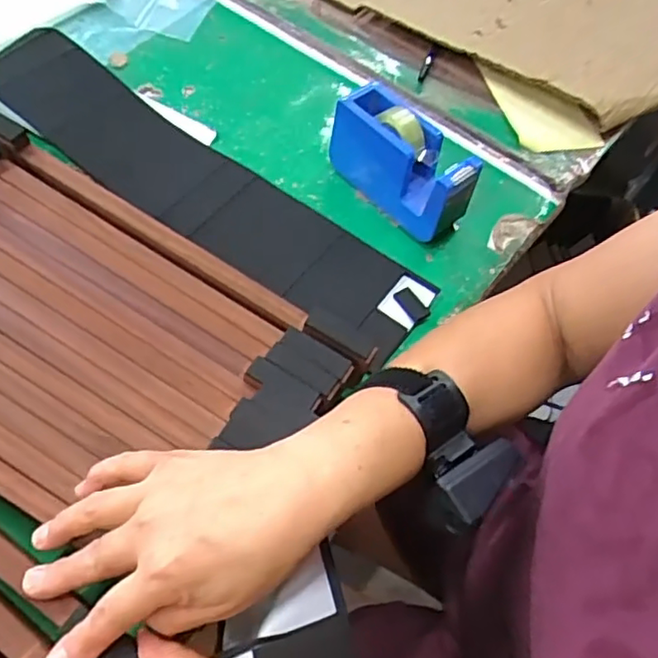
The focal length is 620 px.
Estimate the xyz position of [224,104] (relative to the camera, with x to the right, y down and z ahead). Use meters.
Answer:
(-0.104, -0.223, 0.617)

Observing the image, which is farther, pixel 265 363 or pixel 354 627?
pixel 354 627

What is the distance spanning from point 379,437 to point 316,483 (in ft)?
0.148

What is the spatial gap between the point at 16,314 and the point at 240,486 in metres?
0.214

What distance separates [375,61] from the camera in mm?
658

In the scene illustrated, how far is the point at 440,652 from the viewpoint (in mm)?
496

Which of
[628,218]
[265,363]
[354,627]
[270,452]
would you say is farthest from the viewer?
[628,218]

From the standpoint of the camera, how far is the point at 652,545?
26.0 centimetres

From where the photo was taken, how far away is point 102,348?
418mm

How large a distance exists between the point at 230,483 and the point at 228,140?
1.241ft

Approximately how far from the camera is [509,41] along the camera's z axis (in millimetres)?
662

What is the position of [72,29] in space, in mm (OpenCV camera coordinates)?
(-275, -321, 665)

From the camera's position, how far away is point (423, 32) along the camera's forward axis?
2.191ft

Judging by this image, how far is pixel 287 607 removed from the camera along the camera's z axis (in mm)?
353

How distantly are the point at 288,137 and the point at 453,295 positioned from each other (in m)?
0.228

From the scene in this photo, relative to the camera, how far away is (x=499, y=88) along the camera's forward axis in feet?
2.088

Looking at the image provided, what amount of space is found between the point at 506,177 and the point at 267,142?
23.2 cm

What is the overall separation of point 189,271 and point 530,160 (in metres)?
0.356

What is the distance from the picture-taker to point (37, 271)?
0.438 m

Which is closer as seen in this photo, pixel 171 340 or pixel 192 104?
pixel 171 340

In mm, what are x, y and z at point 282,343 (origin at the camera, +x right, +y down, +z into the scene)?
(-32, 10, 422)

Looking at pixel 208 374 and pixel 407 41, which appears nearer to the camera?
pixel 208 374

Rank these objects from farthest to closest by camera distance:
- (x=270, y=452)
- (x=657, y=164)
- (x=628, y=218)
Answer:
1. (x=657, y=164)
2. (x=628, y=218)
3. (x=270, y=452)
